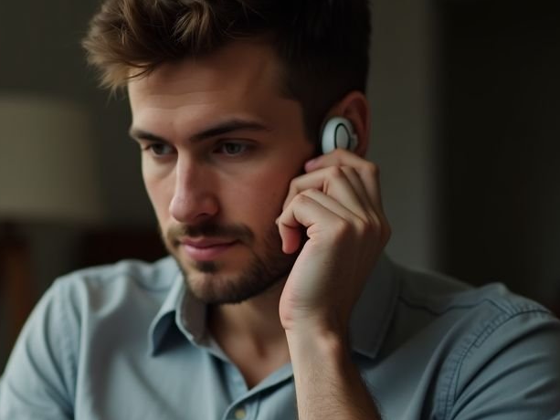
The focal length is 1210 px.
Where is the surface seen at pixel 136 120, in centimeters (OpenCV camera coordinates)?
(-18, -11, 153)

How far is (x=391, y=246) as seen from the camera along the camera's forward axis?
206 inches

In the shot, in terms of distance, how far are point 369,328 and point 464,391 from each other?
155 millimetres

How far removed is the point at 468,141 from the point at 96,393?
225 inches

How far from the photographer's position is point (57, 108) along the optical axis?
3.36 m

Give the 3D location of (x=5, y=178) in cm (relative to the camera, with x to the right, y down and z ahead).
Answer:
(-74, -9, 321)

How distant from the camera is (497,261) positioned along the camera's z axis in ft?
22.9

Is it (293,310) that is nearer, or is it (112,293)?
(293,310)

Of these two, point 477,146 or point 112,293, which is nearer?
point 112,293

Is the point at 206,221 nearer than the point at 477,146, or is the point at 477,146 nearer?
the point at 206,221

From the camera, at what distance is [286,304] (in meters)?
1.37

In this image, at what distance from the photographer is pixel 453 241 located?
23.3 feet

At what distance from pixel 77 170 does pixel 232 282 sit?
6.45ft

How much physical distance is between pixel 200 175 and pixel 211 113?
79mm

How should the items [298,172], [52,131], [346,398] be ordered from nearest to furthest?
[346,398], [298,172], [52,131]

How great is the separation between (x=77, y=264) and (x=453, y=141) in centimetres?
331

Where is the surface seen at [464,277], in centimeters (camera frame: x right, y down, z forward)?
(105, 39, 702)

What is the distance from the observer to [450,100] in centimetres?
710

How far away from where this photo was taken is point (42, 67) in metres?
4.20

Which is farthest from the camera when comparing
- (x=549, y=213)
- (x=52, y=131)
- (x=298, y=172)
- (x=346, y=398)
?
(x=549, y=213)

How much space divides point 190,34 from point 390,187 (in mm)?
3812

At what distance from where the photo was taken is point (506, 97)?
23.1 feet

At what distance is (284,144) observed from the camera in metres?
1.53
